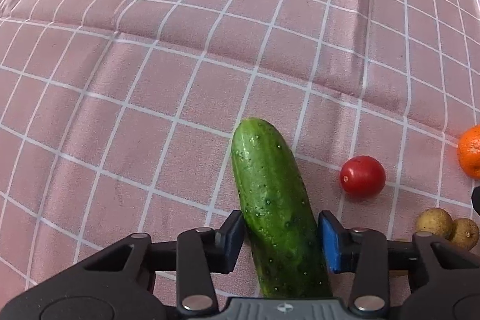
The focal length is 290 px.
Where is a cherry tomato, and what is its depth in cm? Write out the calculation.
Location: (362, 176)
Edges: (358, 155), (366, 198)
Size in pixels = sqrt((366 - 358)**2 + (198 - 155)**2) = 44 px
Actual size ~ 2.6 cm
Distance = focal length * actual size / size in pixels = 290 * 2.6 / 44 = 17.1 cm
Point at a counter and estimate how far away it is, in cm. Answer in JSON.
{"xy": [165, 43], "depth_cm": 18.6}
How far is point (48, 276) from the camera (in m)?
0.130
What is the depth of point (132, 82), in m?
0.175
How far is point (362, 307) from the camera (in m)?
0.058
